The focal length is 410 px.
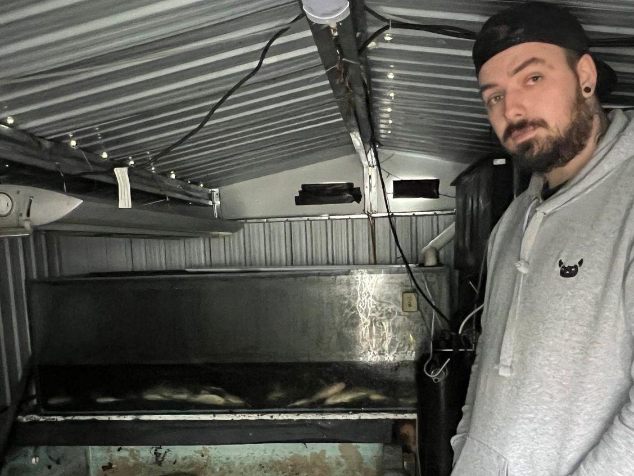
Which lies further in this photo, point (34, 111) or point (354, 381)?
point (354, 381)

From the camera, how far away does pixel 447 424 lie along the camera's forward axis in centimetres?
212

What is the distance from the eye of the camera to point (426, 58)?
1.59 m

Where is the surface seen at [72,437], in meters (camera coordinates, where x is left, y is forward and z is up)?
(1.36, 2.43, -1.12)

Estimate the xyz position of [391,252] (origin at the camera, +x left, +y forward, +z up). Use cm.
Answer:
(-68, 367, -13)

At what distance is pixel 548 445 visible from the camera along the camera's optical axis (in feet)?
2.87

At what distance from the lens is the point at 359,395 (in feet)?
7.34

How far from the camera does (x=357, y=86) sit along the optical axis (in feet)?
5.55

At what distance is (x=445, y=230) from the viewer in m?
3.23

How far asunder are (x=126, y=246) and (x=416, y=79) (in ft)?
10.2

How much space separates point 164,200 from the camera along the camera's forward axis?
9.52ft

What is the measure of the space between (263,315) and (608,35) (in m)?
1.93

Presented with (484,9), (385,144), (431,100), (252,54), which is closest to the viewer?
(484,9)

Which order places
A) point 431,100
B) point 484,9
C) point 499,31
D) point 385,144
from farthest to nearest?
point 385,144 > point 431,100 > point 484,9 > point 499,31

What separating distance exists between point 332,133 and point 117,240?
2312mm

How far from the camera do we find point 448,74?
170cm

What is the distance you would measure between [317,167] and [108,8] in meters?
2.74

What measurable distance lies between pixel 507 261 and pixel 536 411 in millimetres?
390

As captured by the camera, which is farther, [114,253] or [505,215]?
[114,253]

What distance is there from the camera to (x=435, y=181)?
11.6ft

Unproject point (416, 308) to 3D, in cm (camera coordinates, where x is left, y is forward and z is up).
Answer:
(-54, 216, -38)

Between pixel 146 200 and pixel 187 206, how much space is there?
1.15ft

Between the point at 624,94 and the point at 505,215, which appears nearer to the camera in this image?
the point at 505,215
